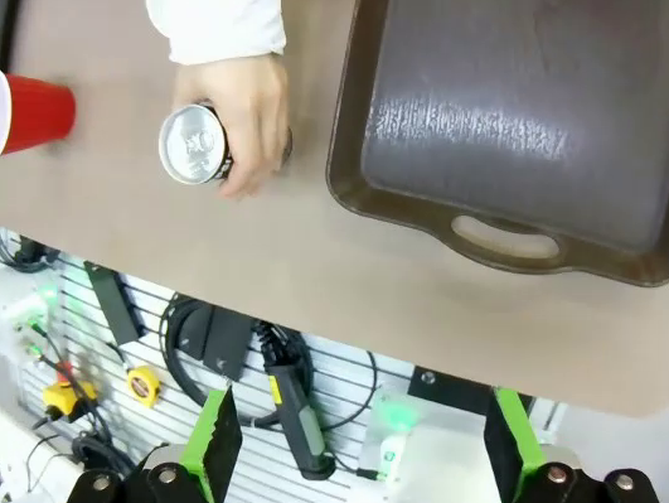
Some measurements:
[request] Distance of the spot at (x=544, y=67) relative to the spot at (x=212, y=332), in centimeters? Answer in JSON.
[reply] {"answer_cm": 51.9}
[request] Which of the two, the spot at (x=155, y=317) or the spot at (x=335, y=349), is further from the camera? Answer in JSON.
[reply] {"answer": "spot at (x=155, y=317)"}
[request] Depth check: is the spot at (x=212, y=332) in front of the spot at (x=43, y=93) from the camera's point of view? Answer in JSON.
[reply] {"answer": false}
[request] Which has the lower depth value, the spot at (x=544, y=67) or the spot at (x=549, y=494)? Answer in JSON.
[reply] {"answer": "spot at (x=549, y=494)"}
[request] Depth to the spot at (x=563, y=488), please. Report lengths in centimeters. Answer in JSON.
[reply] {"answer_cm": 8.7}
